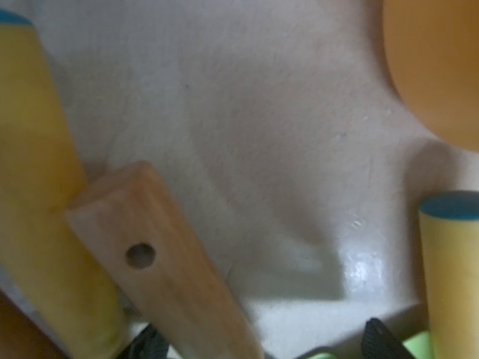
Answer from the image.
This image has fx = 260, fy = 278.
The z-distance from the camera to the wooden handle is 6.6cm.
For the TCP to aim directly at the wooden handle, the required in-plane correction is 2.7cm to the left and 4.0cm up.
